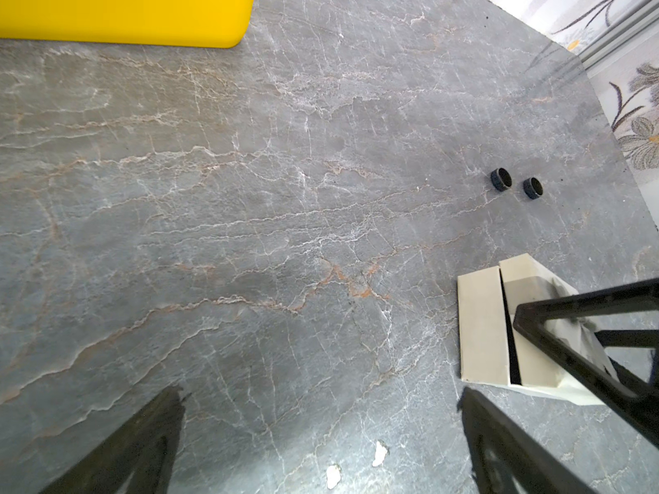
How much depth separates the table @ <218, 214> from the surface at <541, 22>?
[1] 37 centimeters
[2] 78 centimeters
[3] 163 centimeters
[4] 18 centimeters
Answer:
[1] 37 centimeters
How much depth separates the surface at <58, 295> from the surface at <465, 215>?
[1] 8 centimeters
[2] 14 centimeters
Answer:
[2] 14 centimeters
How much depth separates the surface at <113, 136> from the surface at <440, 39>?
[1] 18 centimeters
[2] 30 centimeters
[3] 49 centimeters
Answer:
[1] 18 centimeters
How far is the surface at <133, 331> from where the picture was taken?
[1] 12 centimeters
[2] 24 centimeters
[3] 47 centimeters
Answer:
[1] 12 centimeters
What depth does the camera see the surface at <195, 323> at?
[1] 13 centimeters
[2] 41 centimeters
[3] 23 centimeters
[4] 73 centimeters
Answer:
[1] 13 centimeters
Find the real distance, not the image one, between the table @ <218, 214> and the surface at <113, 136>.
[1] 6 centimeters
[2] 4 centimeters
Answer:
[1] 6 centimeters
